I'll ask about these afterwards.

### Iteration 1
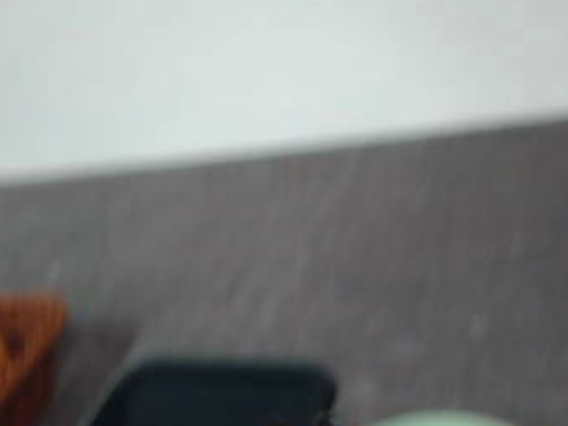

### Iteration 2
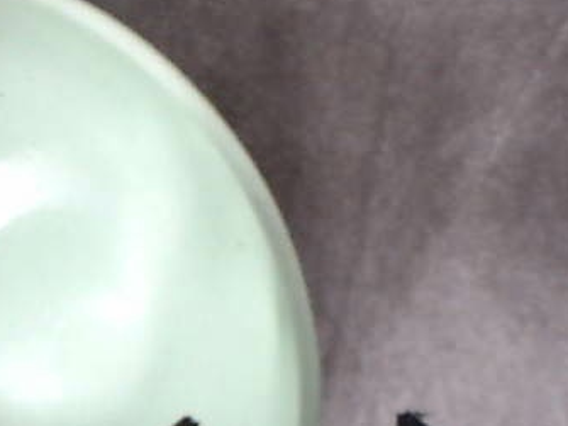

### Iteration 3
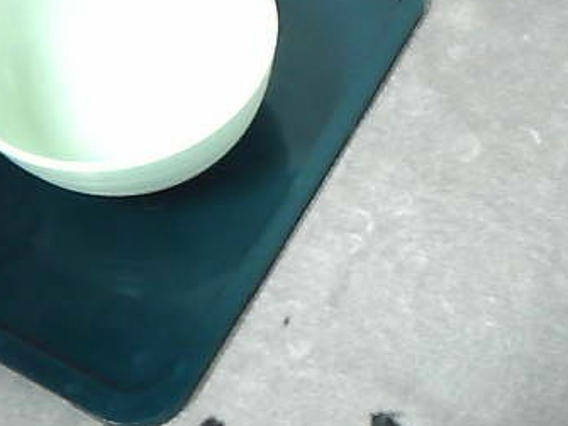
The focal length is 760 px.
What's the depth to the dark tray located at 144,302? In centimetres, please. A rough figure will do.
Relative to the camera, the dark tray located at 144,302 sits at a depth of 32 centimeters.
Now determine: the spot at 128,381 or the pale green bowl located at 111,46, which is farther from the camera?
Of the spot at 128,381 and the pale green bowl located at 111,46, the more distant from the viewpoint is the pale green bowl located at 111,46.
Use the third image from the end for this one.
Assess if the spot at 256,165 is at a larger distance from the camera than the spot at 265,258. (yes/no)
Yes
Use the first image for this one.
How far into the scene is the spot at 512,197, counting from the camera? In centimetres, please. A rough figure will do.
The spot at 512,197 appears at a camera distance of 61 centimeters.
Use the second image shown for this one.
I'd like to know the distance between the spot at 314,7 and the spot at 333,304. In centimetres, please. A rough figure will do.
The actual distance between the spot at 314,7 and the spot at 333,304 is close to 6 centimeters.
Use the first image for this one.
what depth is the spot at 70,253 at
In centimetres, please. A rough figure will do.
The range from the camera to the spot at 70,253 is 74 centimeters.
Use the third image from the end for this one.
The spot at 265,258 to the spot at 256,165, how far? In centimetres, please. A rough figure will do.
The spot at 256,165 lies at a distance from the spot at 265,258 of about 18 centimeters.
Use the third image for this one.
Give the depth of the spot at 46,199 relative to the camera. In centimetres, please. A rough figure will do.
Measured from the camera, the spot at 46,199 is 35 centimeters away.
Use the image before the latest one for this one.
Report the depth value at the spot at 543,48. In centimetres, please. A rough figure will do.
The depth of the spot at 543,48 is 16 centimeters.
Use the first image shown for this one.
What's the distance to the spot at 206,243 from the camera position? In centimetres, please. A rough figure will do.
Looking through the camera, the spot at 206,243 is about 68 centimeters away.
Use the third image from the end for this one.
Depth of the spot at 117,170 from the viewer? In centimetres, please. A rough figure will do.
Along the camera's viewing axis, the spot at 117,170 is 88 centimeters out.
